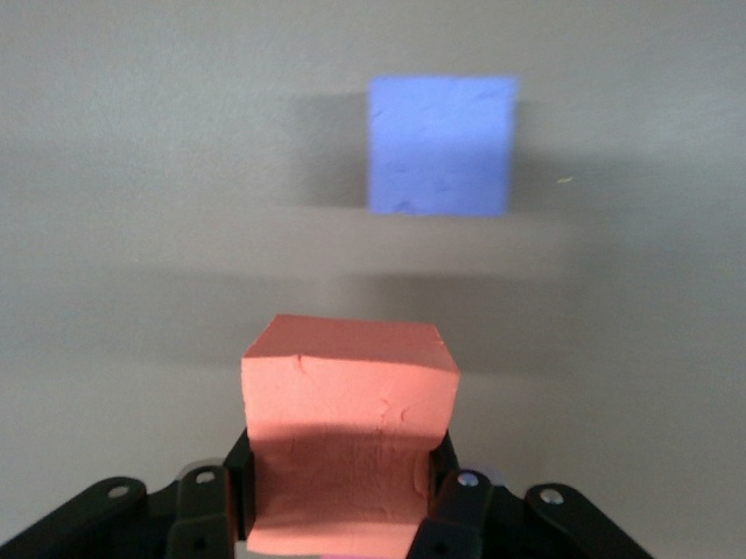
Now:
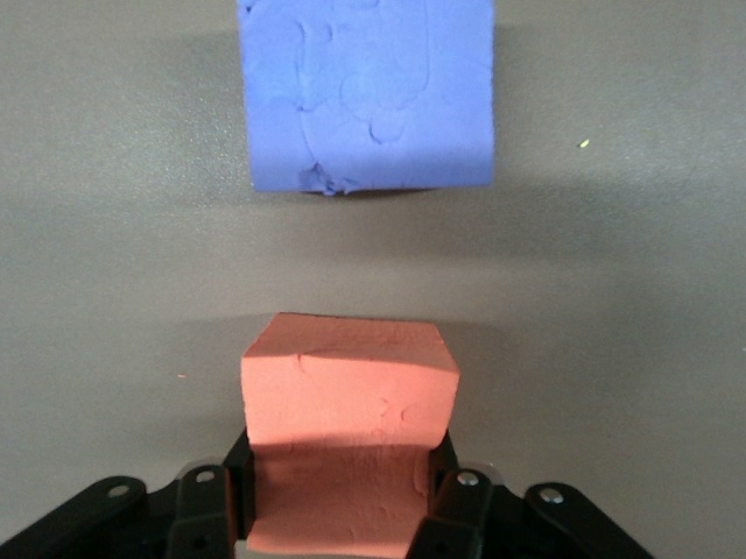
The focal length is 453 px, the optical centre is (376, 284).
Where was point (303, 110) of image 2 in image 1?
[402, 170]
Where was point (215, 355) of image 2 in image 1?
[310, 306]
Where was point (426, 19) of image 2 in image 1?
[474, 124]
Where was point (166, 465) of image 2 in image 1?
hidden
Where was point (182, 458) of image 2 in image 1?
hidden
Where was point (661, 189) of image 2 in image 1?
[612, 213]
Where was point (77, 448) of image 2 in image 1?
[211, 363]
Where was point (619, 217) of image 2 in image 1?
[583, 229]
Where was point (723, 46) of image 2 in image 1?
[656, 124]
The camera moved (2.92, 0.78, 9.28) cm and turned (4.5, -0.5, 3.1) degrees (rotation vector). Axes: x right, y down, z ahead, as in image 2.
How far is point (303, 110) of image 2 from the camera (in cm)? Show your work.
Match in image 1: (402, 170)
Lens distortion: small
Without the rotation = (402, 170) rotated by (-4.5, 0.5, -3.1) degrees = (400, 206)
Disparity in x = 400 - 303 = 97 px
Pixels from centre = 400 - 376 = 24 px
Depth = (focal length × move right - pixels from centre × move ahead) / disparity = (453 × 2.92 - 24 × 9.28) / 97 = (1322.76 - 222.72) / 97 = 1100.04 / 97 = 11.3 cm
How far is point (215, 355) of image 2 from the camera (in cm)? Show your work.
Match in image 1: (310, 306)
Lens distortion: small
Without the rotation = (310, 306) rotated by (-4.5, 0.5, -3.1) degrees = (316, 345)
Disparity in x = 316 - 215 = 101 px
Pixels from centre = 316 - 376 = -60 px
Depth = (focal length × move right - pixels from centre × move ahead) / disparity = (453 × 2.92 - (-60) × 9.28) / 101 = (1322.76 - (-556.8)) / 101 = 1879.56 / 101 = 18.6 cm
